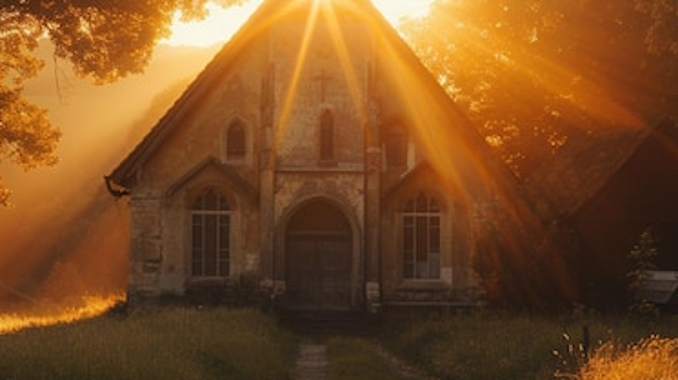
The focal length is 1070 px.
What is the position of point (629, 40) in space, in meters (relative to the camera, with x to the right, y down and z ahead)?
(9.92, -5.09, 36.52)

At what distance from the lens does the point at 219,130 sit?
2816 centimetres

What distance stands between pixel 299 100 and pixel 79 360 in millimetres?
17363

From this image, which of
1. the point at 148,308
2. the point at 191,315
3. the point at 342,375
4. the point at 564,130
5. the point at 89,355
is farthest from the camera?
the point at 564,130

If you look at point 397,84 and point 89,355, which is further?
point 397,84

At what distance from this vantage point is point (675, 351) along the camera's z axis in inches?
520

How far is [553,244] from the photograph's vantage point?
2493 cm

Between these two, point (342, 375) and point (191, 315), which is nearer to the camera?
point (342, 375)

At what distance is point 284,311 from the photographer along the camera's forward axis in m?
27.7

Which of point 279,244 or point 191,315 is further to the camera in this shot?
point 279,244

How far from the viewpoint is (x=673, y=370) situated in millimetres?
10375

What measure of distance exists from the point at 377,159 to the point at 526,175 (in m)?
14.8

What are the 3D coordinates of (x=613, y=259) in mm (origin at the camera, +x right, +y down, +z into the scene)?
(7012, 1763, 27435)

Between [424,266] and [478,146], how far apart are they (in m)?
3.47

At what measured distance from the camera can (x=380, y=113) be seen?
2836 centimetres

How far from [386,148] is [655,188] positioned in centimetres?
697

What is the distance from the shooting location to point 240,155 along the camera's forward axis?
92.9ft

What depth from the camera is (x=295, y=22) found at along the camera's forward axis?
28469mm

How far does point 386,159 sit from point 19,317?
1018 cm

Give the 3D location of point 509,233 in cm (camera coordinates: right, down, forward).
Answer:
(398, 102, 2499)

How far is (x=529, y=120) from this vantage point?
41.7 metres

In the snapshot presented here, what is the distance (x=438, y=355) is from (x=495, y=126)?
2426cm

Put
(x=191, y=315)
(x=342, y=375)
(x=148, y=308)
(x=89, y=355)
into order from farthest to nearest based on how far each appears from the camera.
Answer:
1. (x=148, y=308)
2. (x=191, y=315)
3. (x=342, y=375)
4. (x=89, y=355)
